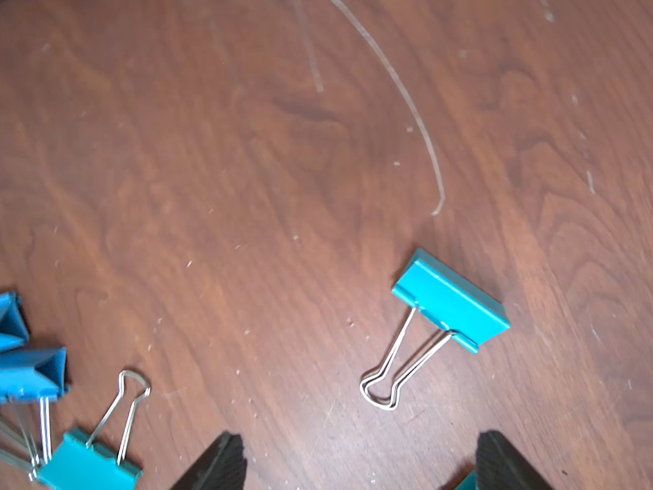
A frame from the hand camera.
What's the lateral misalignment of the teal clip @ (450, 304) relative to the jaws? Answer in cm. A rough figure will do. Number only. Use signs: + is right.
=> +4
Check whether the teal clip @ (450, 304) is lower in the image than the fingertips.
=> no
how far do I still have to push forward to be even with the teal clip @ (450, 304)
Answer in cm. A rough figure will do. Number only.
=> 7
